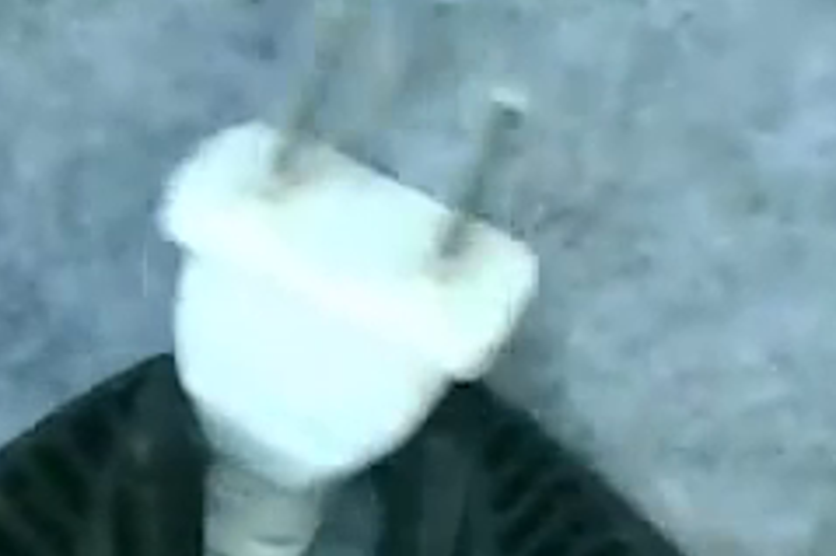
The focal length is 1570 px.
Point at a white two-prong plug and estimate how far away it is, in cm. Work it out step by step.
Location: (341, 295)
Opposite edges: (183, 380), (497, 352)
Size in pixels = √((497 - 183)² + (380 - 352)²) = 315 px
Physical size ≈ 2.2 cm
Distance = focal length × physical size / size in pixels = 1570 × 2.2 / 315 = 11.0 cm
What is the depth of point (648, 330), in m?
0.112
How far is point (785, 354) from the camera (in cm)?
11.2
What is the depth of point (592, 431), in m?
0.115
